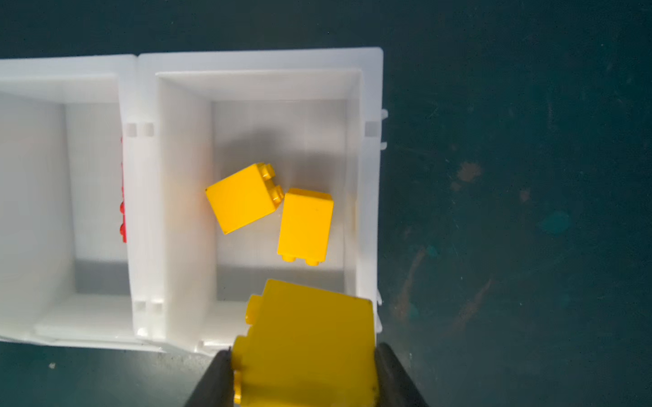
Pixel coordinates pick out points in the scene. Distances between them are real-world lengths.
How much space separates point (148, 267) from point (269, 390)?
4.21 inches

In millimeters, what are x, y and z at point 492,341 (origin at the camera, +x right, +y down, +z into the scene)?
(122, 96, 245)

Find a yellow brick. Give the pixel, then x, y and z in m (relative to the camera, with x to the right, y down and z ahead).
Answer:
[305, 368], at (-0.006, 0.044, 0.088)

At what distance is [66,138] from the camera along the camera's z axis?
21.5cm

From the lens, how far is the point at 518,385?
0.818ft

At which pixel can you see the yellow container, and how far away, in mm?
[369, 203], 152 mm

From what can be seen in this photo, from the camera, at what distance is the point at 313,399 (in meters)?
0.085

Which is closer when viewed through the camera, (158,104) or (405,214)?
(158,104)

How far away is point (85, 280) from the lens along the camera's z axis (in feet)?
0.763

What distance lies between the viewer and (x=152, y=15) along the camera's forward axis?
0.683 feet

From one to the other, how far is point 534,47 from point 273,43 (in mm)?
176

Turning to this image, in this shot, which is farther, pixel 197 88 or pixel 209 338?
pixel 209 338

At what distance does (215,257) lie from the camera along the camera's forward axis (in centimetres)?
22.5

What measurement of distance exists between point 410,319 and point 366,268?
0.109 metres

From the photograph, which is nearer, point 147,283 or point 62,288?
point 147,283

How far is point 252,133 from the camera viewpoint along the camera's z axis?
8.61 inches

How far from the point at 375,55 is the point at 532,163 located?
15.0cm

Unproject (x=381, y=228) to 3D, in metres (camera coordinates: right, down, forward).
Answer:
(0.040, 0.017, 0.232)

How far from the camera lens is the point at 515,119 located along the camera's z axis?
0.222 metres
